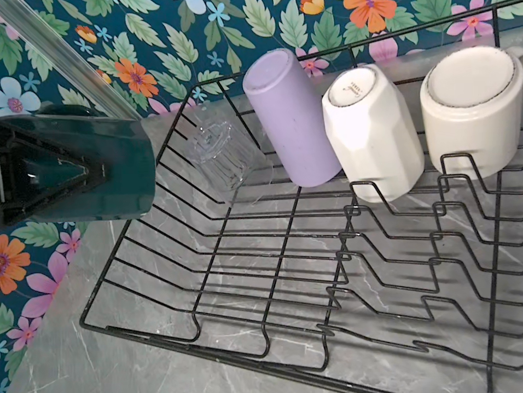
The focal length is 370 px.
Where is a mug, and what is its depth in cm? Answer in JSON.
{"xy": [471, 94], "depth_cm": 30.3}
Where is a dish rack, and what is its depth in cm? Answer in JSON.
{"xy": [424, 303], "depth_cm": 34.5}
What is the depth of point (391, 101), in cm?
31.5
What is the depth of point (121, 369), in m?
0.511
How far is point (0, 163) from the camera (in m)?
0.226
